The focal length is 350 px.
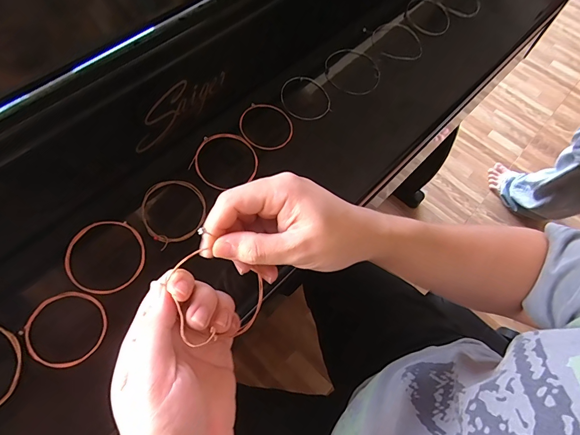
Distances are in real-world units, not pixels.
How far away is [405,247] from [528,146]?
1.36 meters

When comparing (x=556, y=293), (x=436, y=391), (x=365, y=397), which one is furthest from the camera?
(x=365, y=397)

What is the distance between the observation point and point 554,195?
1.01 meters

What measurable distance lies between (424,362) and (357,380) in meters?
0.18

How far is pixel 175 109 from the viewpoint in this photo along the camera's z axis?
0.36 m

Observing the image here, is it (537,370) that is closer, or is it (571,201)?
(537,370)

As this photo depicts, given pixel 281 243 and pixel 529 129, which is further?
pixel 529 129

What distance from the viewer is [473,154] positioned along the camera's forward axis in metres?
1.31

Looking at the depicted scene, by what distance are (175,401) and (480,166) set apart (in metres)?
1.38

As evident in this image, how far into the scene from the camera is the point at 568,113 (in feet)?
4.55

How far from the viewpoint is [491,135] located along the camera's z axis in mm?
1322

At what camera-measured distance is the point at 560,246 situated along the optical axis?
309 millimetres

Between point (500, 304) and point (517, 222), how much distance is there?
1068 millimetres

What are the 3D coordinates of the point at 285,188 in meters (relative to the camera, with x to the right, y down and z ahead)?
(-0.003, -0.019, 0.230)

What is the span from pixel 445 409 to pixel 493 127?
4.325 feet

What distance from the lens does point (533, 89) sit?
1.42 meters

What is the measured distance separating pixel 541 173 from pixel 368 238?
3.678 feet

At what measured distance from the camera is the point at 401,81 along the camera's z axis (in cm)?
46.4

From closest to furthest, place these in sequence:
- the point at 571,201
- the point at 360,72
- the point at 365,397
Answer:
the point at 365,397
the point at 360,72
the point at 571,201

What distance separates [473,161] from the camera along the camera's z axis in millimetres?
1302

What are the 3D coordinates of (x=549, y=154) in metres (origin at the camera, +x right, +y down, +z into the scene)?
(0.973, -0.238, 1.320)

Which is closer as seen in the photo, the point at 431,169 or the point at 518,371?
the point at 518,371

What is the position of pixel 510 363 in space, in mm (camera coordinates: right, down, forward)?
(156, 103, 248)
